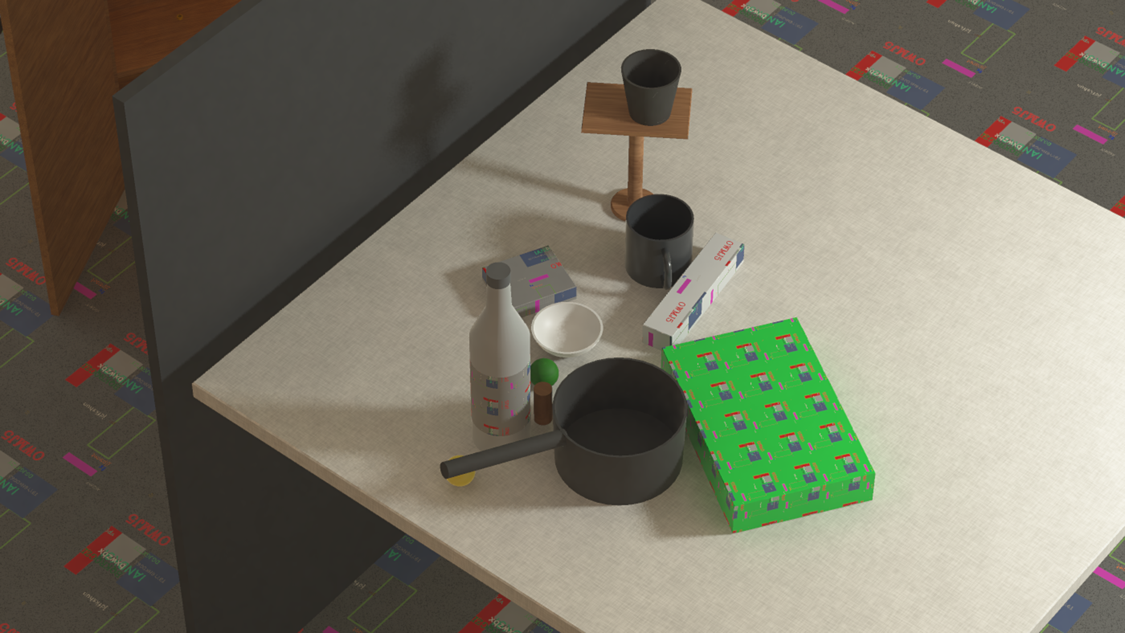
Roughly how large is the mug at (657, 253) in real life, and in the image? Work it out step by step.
Actual span ≈ 12.9 cm
Edges: (656, 288), (661, 193)
Apparent span = sqrt((661 - 656)^2 + (288 - 193)^2) = 95 px
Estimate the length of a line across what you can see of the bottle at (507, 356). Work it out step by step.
Actual span ≈ 7.5 cm
Edges: (469, 356), (529, 356)
Apparent span = 529 - 469 = 60 px
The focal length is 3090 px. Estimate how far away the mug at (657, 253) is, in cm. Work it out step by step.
Distance from the camera = focal length * actual span / apparent span = 3090 * 12.9 / 95 = 419.6 cm
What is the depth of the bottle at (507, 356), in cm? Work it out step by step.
Distance from the camera = focal length * actual span / apparent span = 3090 * 7.5 / 60 = 386.2 cm
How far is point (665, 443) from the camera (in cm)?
384.4
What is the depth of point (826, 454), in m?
3.886
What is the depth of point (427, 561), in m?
4.812
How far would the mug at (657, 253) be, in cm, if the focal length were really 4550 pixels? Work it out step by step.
Distance from the camera = focal length * actual span / apparent span = 4550 * 12.9 / 95 = 617.8 cm
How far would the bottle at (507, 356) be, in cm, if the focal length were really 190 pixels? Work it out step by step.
Distance from the camera = focal length * actual span / apparent span = 190 * 7.5 / 60 = 23.8 cm
